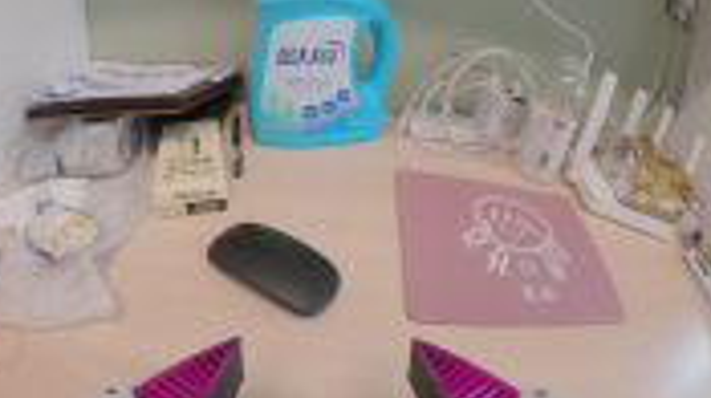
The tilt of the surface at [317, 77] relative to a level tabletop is 88°.
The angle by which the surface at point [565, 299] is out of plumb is 90°.
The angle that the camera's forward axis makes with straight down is 52°.
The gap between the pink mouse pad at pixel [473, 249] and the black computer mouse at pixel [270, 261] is 5.6 cm.
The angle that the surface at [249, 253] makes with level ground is 6°.
